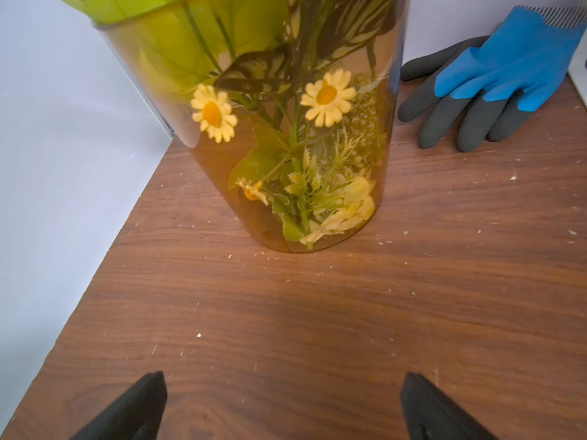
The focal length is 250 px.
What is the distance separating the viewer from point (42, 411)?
182 mm

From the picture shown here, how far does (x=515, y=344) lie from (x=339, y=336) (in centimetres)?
9.8

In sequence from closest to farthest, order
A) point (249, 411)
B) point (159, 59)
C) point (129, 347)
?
point (159, 59)
point (249, 411)
point (129, 347)

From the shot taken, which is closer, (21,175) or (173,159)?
(21,175)

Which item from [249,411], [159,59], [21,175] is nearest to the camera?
[159,59]

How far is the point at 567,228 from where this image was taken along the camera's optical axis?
0.583 ft

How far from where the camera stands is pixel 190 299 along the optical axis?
0.700 feet

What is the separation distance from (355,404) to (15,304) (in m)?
0.344

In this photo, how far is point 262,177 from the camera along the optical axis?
0.152 meters

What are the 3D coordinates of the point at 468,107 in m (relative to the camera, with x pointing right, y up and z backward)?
(0.161, 0.097, -0.248)

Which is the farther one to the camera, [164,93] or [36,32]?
[36,32]

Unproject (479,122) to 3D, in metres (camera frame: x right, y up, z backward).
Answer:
(0.154, 0.076, -0.223)

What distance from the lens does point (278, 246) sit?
213 millimetres

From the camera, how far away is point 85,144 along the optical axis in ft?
1.048

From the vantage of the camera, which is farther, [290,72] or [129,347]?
[129,347]

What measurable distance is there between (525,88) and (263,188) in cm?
24.1

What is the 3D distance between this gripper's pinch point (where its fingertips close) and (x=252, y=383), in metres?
0.088

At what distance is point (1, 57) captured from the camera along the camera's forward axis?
9.79 inches

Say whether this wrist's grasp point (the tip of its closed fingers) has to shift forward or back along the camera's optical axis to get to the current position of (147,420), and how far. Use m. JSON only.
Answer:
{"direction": "back", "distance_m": 0.020}

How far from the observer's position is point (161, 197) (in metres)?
0.318

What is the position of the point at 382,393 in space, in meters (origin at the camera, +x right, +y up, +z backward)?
(0.053, -0.096, -0.144)

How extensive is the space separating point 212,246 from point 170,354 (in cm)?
9.6

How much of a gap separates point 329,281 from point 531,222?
0.146 m

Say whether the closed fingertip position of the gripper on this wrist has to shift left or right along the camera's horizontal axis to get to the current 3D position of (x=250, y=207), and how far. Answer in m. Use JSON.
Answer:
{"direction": "left", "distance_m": 0.026}

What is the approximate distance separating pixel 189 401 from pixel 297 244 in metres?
0.133

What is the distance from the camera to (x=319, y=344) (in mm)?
168

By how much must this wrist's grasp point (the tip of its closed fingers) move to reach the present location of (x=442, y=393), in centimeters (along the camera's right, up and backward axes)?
(8.5, -3.0, -4.0)
